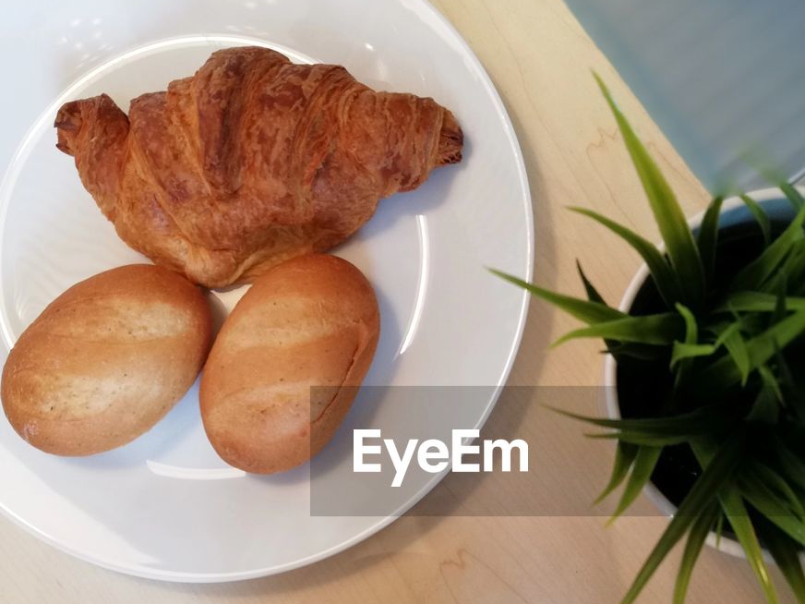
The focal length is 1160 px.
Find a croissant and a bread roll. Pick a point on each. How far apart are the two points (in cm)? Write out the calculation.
Croissant: pixel (251, 162), depth ≈ 41.3 cm
Bread roll: pixel (290, 362), depth ≈ 39.8 cm
Difference in the image plane ≈ 7.4 cm
Depth difference = 41.3 - 39.8 = 1.5 cm
Total distance = √(difference in the image plane² + depth difference²) = √(7.4² + 1.5²) = 7.6 cm
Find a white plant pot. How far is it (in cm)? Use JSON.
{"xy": [638, 280], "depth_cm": 32.9}
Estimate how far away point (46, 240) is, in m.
0.438
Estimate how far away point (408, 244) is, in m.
0.425
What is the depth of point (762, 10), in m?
0.438
